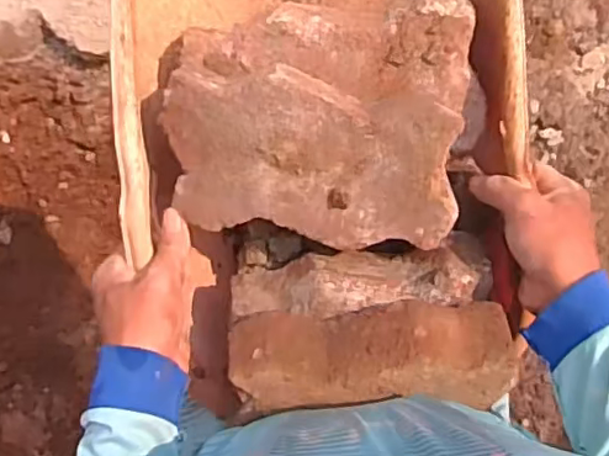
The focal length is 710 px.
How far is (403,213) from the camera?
51.9 cm

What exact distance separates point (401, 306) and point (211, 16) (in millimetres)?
287

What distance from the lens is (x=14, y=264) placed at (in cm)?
141.1

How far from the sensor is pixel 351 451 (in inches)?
13.62

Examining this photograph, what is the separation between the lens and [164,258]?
0.510m

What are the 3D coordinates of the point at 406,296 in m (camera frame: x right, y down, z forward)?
(0.079, 0.053, 0.538)

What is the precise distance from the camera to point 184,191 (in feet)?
1.718

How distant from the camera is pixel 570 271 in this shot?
0.472 metres

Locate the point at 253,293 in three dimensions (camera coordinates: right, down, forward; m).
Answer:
(-0.039, 0.052, 0.553)

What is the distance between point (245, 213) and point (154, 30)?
166 millimetres

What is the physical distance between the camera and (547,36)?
1.506 metres

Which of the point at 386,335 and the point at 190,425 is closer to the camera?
the point at 386,335

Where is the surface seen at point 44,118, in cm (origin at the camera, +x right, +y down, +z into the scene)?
(-46.0, -19.0, 134.1)

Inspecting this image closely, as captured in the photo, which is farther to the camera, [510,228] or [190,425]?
[190,425]

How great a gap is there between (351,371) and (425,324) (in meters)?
0.062

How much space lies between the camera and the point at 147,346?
47.4 cm

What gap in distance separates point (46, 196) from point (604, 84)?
3.792 feet

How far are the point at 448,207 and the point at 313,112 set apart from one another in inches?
4.65

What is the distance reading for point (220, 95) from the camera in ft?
1.635

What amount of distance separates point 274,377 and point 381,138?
0.181m
